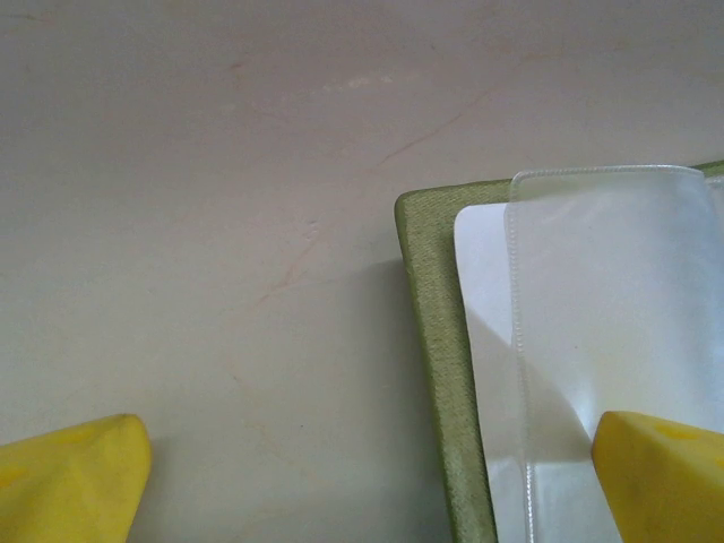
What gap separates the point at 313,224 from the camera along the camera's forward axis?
0.11m

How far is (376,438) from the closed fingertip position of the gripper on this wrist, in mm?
17

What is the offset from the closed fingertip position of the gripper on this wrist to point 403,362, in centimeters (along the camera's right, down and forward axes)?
(0.9, -1.2, 1.8)

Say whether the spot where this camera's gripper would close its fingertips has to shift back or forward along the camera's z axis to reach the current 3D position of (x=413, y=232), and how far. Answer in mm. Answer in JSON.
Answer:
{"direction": "forward", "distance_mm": 18}

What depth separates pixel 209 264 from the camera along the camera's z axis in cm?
11.0

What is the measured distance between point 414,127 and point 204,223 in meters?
0.06

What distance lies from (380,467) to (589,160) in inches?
3.89

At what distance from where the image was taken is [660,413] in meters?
0.11

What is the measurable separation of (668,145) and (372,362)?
10.3cm

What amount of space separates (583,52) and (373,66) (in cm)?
6.0

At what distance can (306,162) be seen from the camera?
0.11 m

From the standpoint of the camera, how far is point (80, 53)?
0.366ft

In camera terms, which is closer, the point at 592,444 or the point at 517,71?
the point at 592,444

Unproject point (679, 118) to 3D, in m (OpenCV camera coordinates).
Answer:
(0.090, -0.043, 0.125)

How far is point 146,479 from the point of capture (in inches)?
3.70

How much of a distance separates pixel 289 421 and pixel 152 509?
37mm

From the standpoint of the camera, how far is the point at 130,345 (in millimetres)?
106

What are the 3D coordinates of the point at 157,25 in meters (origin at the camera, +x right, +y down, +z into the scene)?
(-0.053, -0.063, 0.114)

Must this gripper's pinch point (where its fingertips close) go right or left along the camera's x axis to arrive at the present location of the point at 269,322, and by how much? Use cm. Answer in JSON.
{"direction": "left", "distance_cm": 2.4}

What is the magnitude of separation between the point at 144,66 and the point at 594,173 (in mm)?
122

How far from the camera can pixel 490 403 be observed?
107 millimetres

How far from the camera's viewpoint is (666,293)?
4.56 inches

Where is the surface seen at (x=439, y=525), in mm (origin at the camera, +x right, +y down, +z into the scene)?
(19, 63, 109)
